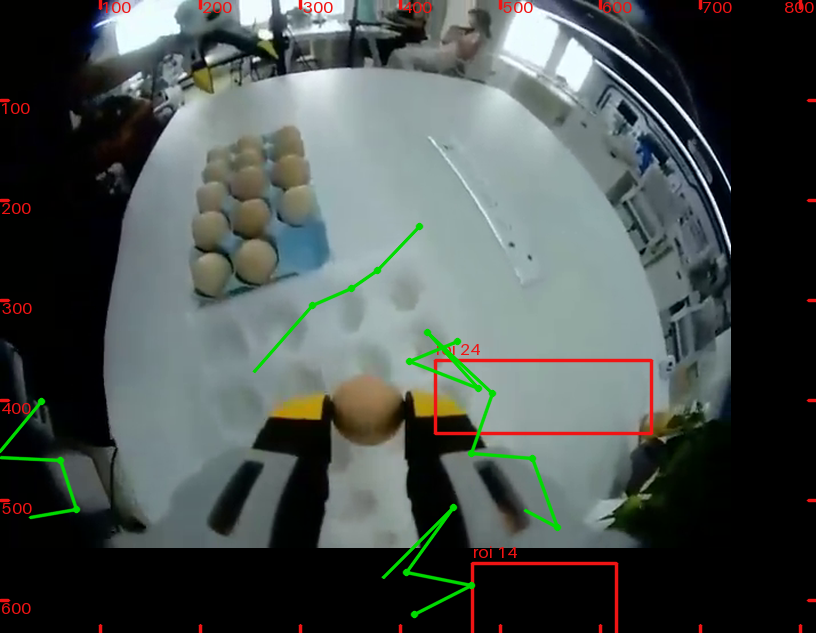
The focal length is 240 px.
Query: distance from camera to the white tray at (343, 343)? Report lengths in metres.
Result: 0.198 m.
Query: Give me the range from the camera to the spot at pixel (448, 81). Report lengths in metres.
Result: 0.468 m.
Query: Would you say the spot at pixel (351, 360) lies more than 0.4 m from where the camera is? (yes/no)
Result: No.
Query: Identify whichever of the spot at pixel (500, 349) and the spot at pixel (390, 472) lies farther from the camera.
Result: The spot at pixel (500, 349).
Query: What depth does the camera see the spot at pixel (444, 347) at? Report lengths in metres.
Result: 0.209 m.
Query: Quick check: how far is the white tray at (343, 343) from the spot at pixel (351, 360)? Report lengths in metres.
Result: 0.016 m.
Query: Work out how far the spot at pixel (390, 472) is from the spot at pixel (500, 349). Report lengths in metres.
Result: 0.161 m.
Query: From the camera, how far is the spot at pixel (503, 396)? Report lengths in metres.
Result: 0.195 m.
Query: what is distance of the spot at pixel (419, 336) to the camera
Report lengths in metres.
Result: 0.210 m.
